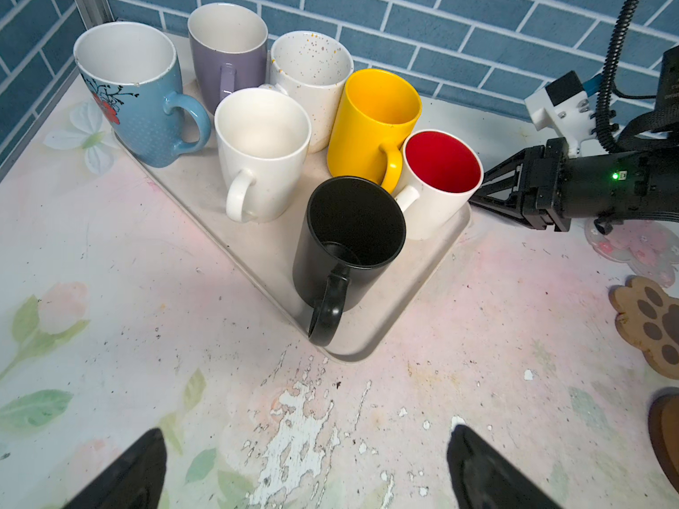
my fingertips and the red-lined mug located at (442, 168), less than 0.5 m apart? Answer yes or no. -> Yes.
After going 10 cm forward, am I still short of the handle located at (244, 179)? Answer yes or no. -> Yes.
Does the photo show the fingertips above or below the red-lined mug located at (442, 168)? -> Below.
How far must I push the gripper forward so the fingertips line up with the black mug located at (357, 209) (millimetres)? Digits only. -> 207
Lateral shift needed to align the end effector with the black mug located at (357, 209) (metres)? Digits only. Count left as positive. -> -0.046
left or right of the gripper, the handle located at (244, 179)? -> left
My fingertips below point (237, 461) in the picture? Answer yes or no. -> No.
